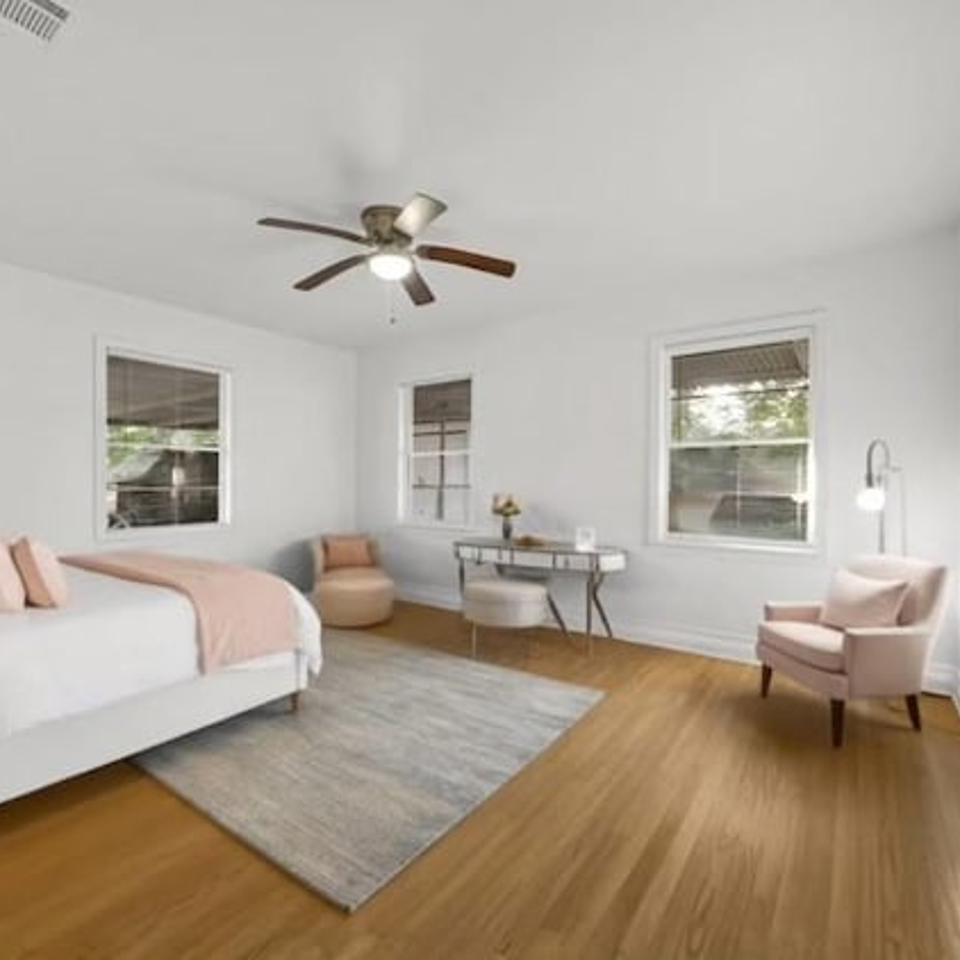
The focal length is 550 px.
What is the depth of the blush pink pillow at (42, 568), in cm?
227.9
